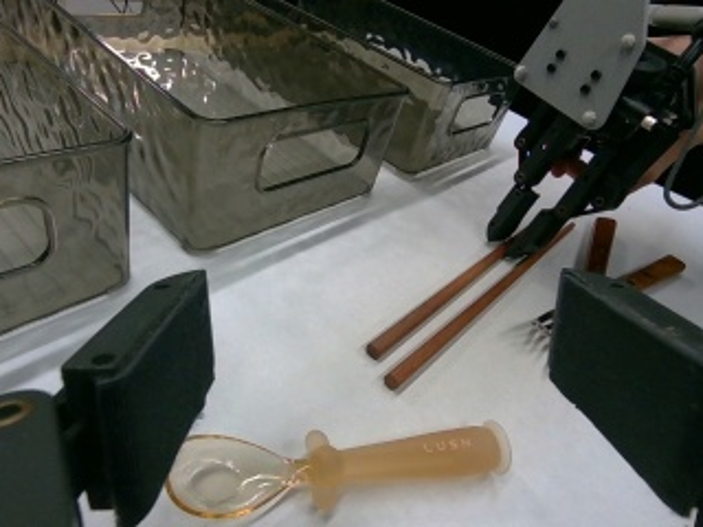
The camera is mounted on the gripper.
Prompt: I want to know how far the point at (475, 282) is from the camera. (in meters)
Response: approximately 0.296 meters

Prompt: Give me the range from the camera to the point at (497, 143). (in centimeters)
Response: approximately 48.6 centimeters

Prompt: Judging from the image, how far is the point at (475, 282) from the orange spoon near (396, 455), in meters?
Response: approximately 0.145 meters

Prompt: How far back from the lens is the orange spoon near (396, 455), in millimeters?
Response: approximately 178 millimeters

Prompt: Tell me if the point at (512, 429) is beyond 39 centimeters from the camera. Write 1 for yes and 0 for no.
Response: 0

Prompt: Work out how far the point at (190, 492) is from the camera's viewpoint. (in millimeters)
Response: approximately 159 millimeters

